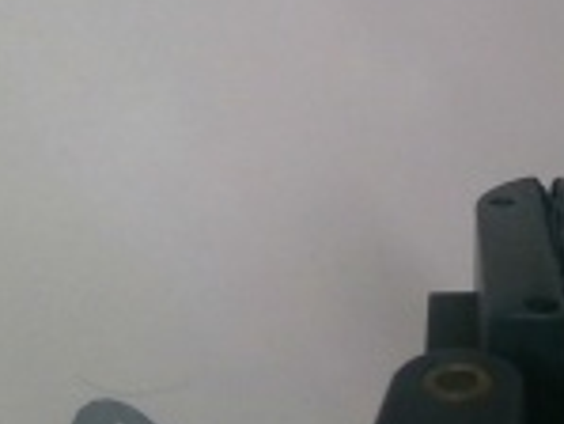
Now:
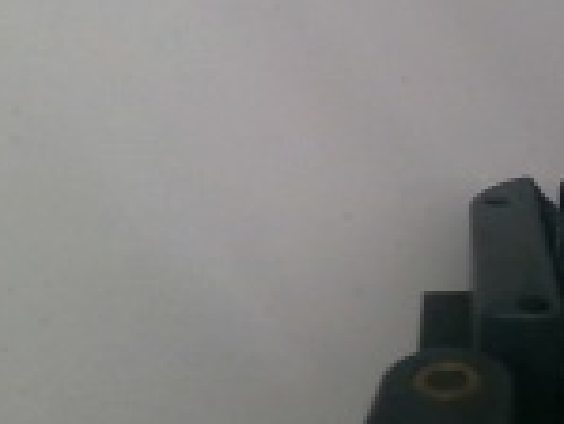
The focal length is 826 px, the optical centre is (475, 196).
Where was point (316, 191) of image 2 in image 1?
out of view
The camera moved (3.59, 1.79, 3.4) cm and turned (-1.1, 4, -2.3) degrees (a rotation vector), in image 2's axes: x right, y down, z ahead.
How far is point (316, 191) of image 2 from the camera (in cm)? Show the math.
Same point in image 1: out of view, so can't triangulate
Depth ≈ 11.3 cm
